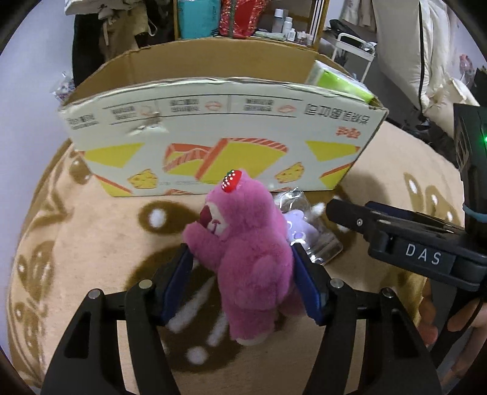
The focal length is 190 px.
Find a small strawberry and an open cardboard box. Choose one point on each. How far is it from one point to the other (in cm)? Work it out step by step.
Small strawberry: pixel (232, 179), depth ≈ 11.2 cm
Open cardboard box: pixel (212, 128), depth ≈ 10.8 cm
Offset in the image plane ≈ 3.4 cm
Depth offset = 11.2 - 10.8 = 0.4 cm
Distance = √(offset in the image plane² + depth offset²) = √(3.4² + 0.4²) = 3.4 cm
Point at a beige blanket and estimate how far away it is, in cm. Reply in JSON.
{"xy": [91, 228], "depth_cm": 14.7}
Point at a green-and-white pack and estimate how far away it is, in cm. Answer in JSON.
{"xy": [340, 81], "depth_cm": 10.2}
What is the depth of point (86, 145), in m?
0.098
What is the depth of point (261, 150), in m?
0.130
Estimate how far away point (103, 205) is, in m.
0.161
